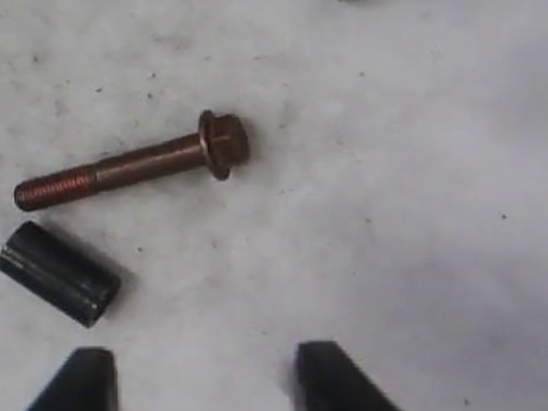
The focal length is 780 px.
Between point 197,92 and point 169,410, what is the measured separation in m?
0.099

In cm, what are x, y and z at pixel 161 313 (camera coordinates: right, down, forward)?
(-3.5, 3.4, 24.0)

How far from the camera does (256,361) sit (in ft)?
0.782

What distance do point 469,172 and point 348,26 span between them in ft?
0.173

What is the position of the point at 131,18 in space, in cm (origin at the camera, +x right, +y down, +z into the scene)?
(-4.2, -5.6, 22.8)

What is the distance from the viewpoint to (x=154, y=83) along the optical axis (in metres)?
0.230

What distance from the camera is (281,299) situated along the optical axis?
23.5 cm

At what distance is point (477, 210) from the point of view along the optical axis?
0.224m

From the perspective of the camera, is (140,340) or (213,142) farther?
(140,340)

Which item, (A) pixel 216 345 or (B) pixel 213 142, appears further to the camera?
(A) pixel 216 345

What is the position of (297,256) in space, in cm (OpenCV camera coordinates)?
(0.7, 1.5, 23.2)

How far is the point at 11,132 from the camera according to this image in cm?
23.8

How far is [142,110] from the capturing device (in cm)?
23.2

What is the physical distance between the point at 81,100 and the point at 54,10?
28mm

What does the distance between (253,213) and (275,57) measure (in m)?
0.046

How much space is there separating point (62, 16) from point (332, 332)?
12.5 cm

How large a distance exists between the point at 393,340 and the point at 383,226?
0.111 feet

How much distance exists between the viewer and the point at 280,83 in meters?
0.225

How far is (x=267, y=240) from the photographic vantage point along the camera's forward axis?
0.233 metres

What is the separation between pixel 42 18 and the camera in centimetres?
23.2
